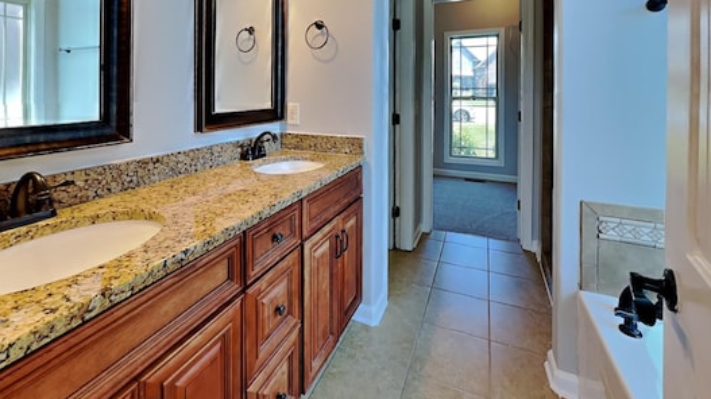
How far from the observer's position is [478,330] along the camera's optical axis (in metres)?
2.34

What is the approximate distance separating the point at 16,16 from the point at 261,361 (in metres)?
1.15

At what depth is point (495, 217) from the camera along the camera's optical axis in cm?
459

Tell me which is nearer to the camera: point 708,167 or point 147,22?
point 708,167

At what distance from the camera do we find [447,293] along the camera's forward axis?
279cm

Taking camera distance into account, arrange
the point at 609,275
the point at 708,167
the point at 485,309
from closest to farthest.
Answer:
the point at 708,167, the point at 609,275, the point at 485,309

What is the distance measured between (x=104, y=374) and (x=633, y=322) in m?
1.56

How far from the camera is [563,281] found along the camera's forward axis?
71.5 inches

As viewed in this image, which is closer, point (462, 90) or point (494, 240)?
point (494, 240)

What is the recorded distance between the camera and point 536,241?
11.7 ft

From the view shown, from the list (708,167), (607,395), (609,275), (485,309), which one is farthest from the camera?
(485,309)

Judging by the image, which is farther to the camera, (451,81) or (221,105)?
(451,81)

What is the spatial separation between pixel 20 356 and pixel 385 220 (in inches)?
81.2

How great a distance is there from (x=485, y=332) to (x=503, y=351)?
181mm

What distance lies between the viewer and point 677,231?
0.71 metres

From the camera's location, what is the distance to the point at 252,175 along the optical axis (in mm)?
1734

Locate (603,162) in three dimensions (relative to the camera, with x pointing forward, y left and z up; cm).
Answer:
(171, -94, 14)

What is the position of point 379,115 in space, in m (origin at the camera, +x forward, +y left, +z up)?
(2.36, -0.13, 0.45)

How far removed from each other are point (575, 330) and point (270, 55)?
1.91 metres

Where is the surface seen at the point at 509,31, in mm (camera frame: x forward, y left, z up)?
(6146, -2115, 2319)

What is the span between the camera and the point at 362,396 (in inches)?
70.9

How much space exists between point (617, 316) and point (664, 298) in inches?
36.0

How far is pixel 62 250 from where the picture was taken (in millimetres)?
1081
